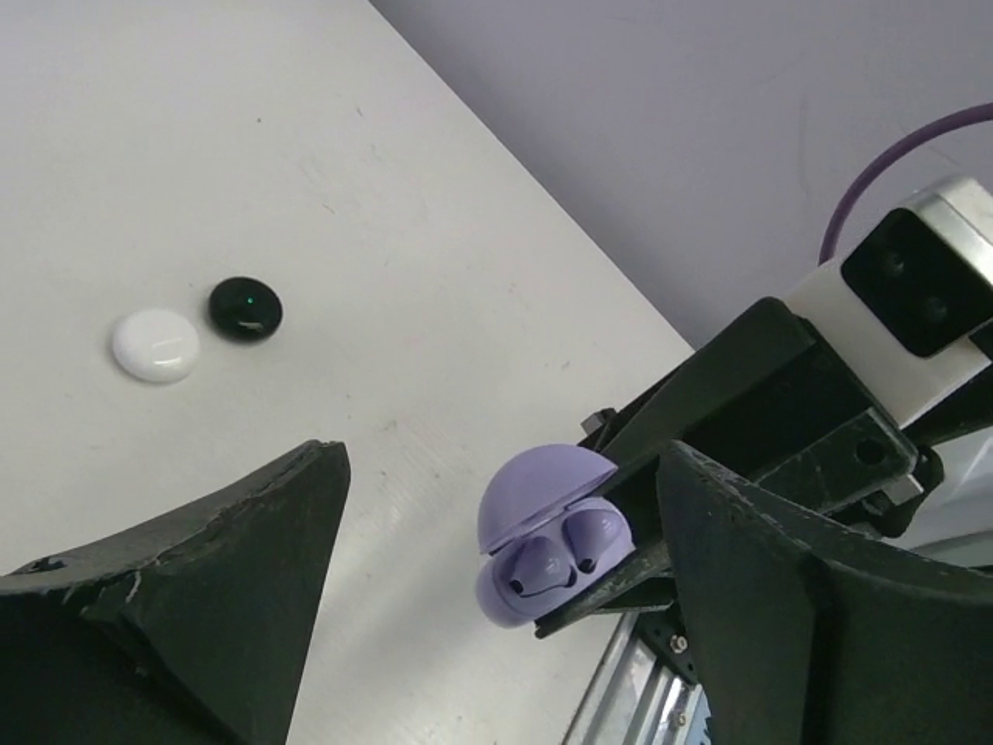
how far to the white disc located at [157, 345] from the fingertips
[cm] Number only.
30.5

Please report the left/right offset of the black disc located at [245, 309] from the gripper. [cm] Number only. Use signs: + is right.
-17.4

Going 9 centimetres along the direction the fingers point: short of the black disc located at [245, 309] still? Reply YES or NO.
YES.

Whether the domed lid located at [543, 480] is to the gripper's right. Reply YES or NO.
YES.

